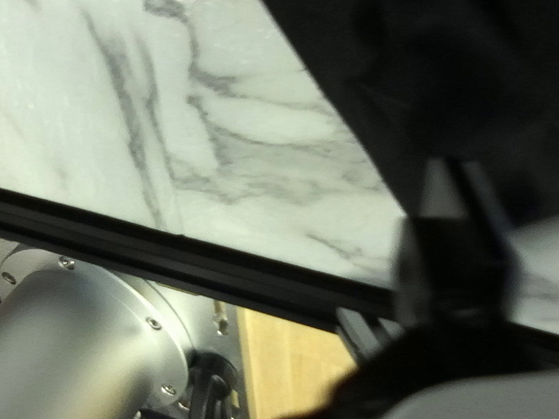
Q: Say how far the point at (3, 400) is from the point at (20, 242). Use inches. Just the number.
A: 3.4
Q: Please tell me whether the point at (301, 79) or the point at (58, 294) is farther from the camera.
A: point at (58, 294)
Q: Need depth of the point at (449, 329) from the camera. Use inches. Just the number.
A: 4.2
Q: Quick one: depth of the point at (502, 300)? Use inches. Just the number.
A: 4.5
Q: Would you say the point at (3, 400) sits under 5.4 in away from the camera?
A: No
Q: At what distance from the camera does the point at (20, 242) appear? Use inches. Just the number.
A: 15.2
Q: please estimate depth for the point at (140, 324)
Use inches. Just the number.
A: 15.4
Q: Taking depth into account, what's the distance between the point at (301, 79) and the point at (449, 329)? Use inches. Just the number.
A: 6.9
